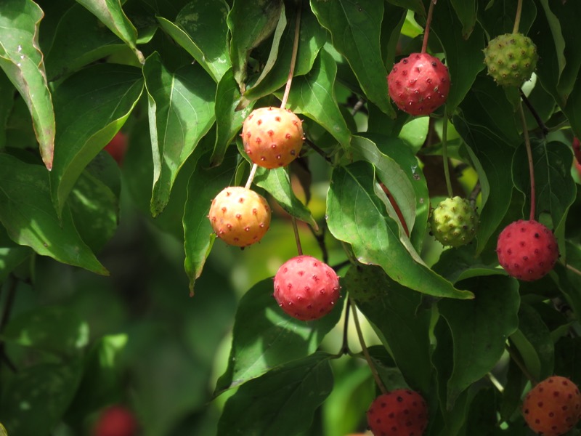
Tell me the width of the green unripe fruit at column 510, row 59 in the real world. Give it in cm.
1.7 cm
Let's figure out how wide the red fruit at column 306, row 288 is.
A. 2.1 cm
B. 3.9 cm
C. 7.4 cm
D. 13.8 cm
A.
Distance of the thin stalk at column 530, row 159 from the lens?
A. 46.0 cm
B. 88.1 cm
A.
